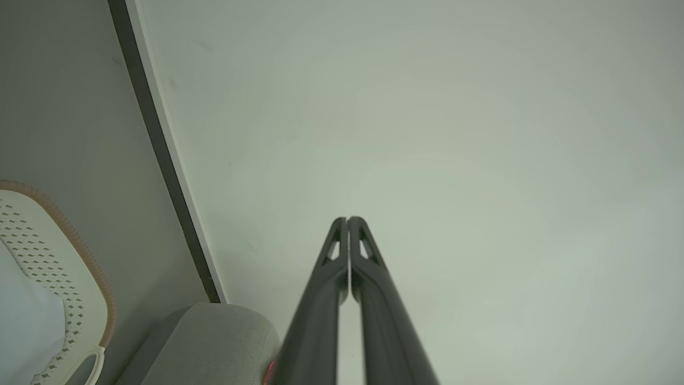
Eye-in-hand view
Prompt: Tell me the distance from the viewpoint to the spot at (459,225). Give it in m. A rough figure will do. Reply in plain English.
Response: The spot at (459,225) sits 0.78 metres from the camera.

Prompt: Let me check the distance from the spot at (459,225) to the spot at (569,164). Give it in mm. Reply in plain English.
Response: In the real scene, the spot at (459,225) and the spot at (569,164) are separated by 324 millimetres, point to point.

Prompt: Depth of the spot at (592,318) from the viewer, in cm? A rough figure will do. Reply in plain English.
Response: Seen from the camera, the spot at (592,318) lies at a depth of 95 centimetres.

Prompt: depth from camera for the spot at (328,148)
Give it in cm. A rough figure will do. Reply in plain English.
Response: From where the picture was taken, the spot at (328,148) is about 67 centimetres away.

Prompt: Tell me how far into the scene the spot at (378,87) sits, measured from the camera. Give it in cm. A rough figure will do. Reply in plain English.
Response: The distance between the lens and the spot at (378,87) is 60 centimetres.

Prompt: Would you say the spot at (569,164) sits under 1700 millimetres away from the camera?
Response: Yes

